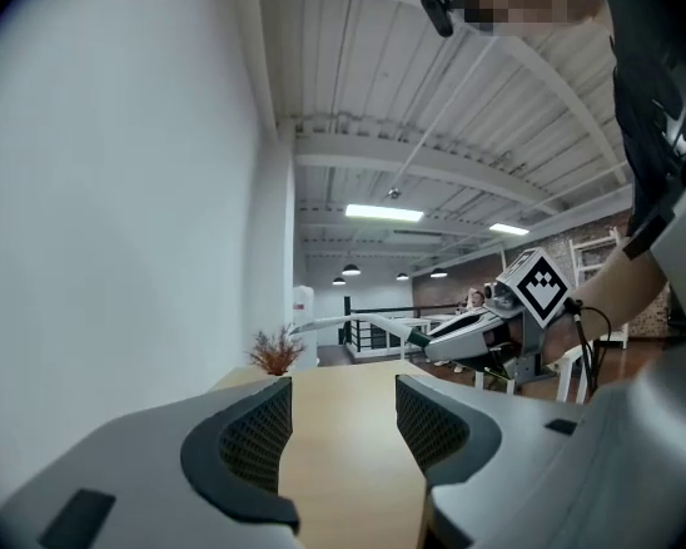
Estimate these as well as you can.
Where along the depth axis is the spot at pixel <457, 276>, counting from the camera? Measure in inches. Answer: 191.9 inches
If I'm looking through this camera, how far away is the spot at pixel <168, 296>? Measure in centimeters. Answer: 47.0 centimeters
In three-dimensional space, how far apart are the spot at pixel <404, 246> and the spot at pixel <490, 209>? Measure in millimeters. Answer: 2202 millimeters
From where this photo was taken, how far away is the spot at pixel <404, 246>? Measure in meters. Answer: 4.772 meters
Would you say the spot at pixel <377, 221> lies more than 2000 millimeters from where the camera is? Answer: yes
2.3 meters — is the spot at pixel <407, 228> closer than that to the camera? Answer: no
